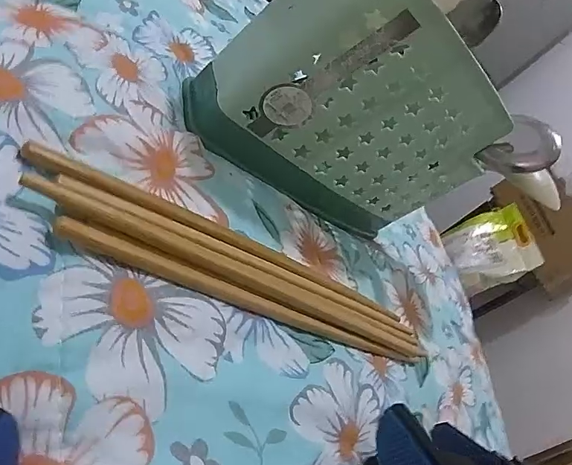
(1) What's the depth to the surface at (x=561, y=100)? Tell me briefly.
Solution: Along the camera's viewing axis, the surface at (x=561, y=100) is 1982 millimetres out.
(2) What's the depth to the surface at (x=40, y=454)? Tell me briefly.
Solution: Along the camera's viewing axis, the surface at (x=40, y=454) is 95 millimetres out.
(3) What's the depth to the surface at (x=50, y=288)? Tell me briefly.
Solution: Along the camera's viewing axis, the surface at (x=50, y=288) is 124 millimetres out.
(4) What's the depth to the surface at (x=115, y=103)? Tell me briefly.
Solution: Along the camera's viewing axis, the surface at (x=115, y=103) is 184 millimetres out.
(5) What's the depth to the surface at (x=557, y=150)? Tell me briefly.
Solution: Along the camera's viewing axis, the surface at (x=557, y=150) is 255 millimetres out.
